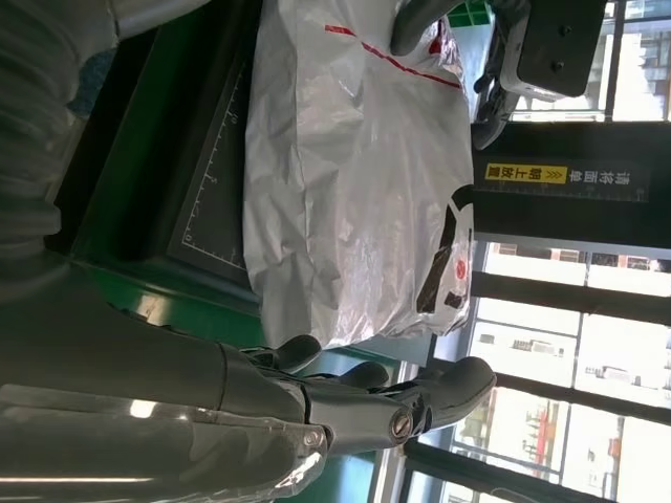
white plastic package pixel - <347, 178>
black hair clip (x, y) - not found
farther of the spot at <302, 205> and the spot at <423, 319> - the spot at <423, 319>
